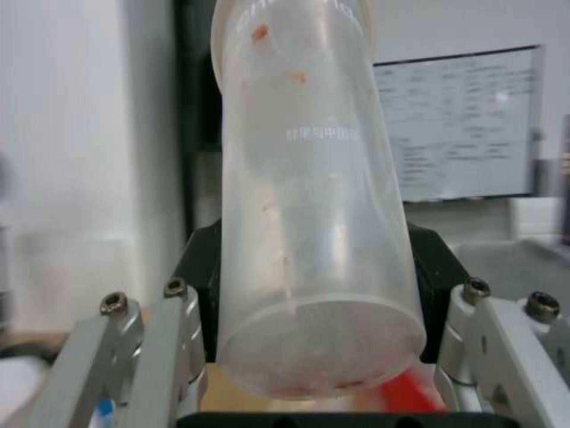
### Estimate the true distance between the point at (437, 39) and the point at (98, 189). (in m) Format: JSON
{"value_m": 2.336}

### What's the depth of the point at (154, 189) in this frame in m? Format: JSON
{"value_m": 0.853}

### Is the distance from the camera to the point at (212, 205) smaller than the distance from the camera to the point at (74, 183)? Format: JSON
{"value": false}

